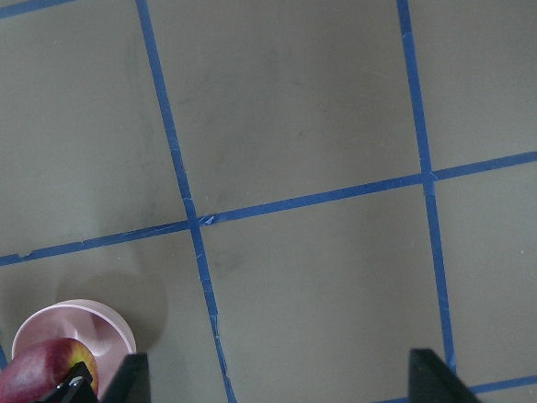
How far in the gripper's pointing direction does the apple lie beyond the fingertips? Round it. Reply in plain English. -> 19 cm.
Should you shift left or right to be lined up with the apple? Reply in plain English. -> Left!
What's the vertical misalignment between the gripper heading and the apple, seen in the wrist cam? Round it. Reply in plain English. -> Nudge it 10 cm down.
